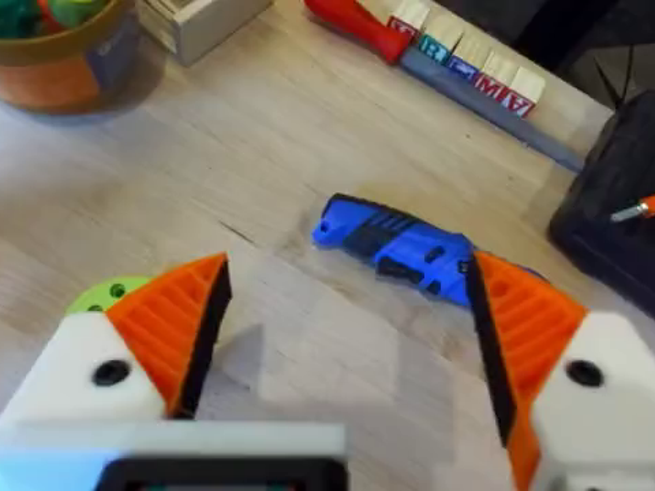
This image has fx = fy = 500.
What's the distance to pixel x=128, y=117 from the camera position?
Approximately 40.1 cm
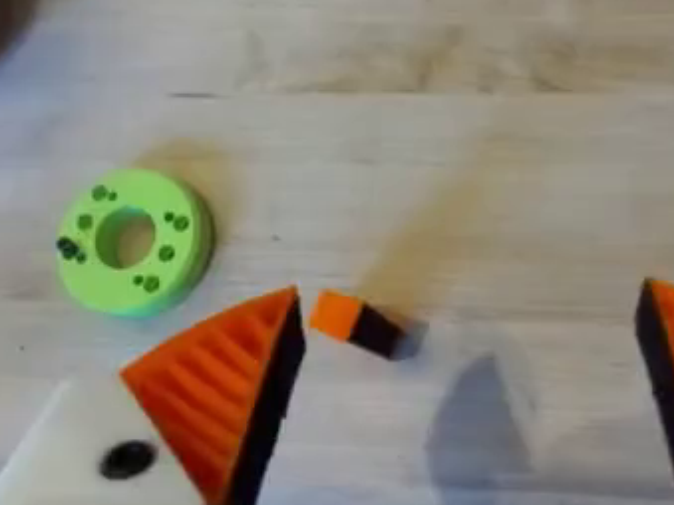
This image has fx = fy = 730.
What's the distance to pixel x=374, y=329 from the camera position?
Approximately 35.1 cm
